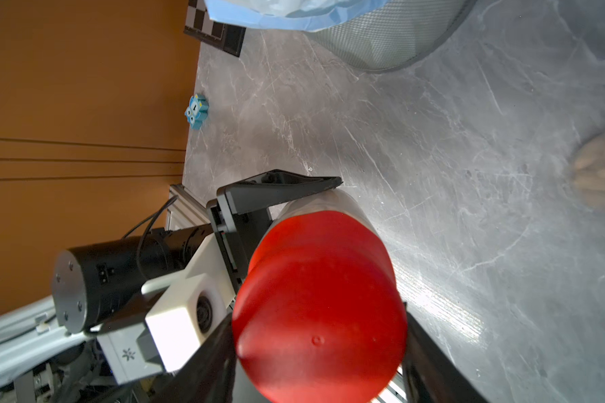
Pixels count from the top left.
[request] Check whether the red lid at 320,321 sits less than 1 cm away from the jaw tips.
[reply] Nope
